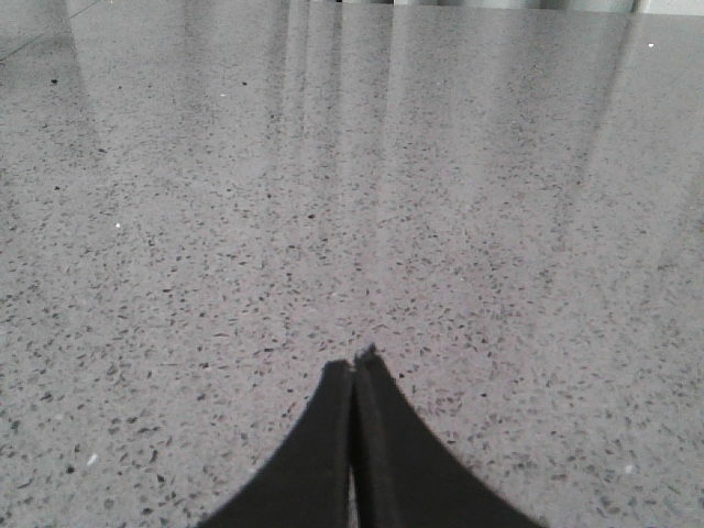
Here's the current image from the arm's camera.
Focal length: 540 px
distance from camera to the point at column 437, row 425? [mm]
159
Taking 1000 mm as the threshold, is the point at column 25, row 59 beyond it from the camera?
No.
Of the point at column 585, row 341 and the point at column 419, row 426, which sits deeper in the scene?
point at column 585, row 341
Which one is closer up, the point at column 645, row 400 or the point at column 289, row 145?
point at column 645, row 400
